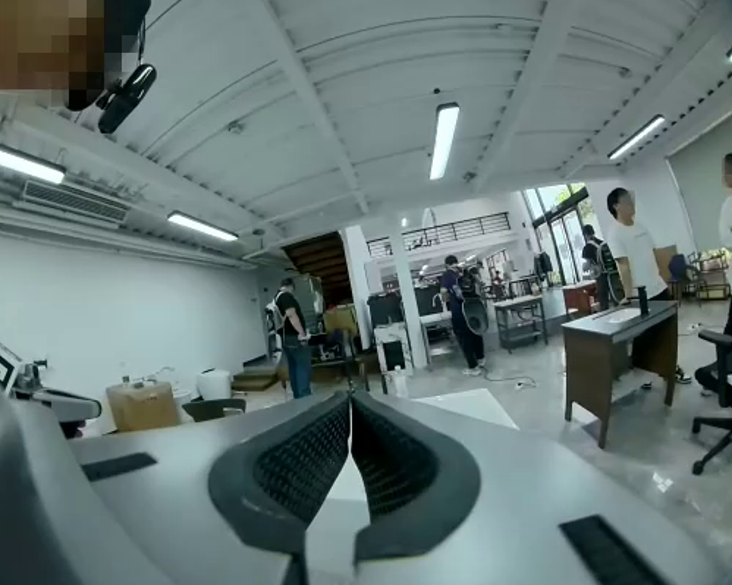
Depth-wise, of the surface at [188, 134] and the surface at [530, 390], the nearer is the surface at [188, 134].
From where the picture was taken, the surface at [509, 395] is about 1.95 m away.
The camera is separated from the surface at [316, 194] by 2.93 m.
